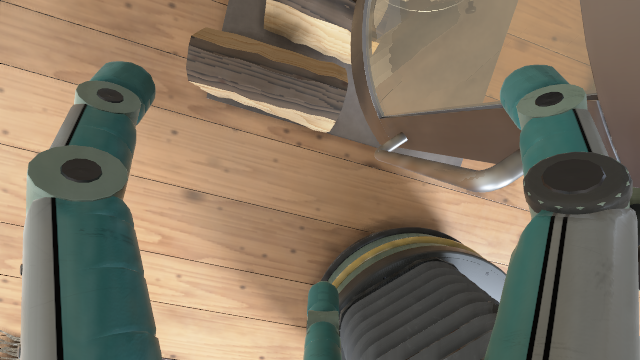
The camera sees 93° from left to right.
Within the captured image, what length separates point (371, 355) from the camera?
0.519 metres

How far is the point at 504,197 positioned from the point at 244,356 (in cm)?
94.6

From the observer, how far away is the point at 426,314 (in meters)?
0.527

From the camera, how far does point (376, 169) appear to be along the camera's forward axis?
2.905 ft

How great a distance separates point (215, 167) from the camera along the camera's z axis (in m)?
0.824

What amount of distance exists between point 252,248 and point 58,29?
0.717m

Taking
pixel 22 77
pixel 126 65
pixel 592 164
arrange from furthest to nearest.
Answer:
1. pixel 22 77
2. pixel 126 65
3. pixel 592 164

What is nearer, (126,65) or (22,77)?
(126,65)

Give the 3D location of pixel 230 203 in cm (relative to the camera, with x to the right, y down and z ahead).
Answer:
(-24.9, 6.5, 84.6)

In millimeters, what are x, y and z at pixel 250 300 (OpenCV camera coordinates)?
(-206, 358, 902)

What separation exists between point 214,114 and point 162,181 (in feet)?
0.746

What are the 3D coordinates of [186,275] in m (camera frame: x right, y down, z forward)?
(-0.379, 0.271, 0.864)

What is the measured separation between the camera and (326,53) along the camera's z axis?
80.2cm

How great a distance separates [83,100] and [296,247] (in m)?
0.839

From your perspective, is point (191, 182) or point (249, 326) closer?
point (191, 182)

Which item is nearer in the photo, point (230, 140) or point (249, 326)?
point (230, 140)

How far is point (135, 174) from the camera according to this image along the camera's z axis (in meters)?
0.800

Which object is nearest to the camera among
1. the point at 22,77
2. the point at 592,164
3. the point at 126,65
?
the point at 592,164

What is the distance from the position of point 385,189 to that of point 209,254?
0.541 m

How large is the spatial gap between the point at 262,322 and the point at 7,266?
68.8 centimetres

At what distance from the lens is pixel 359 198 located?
0.893m

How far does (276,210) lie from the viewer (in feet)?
2.844

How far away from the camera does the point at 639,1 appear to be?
0.110 metres
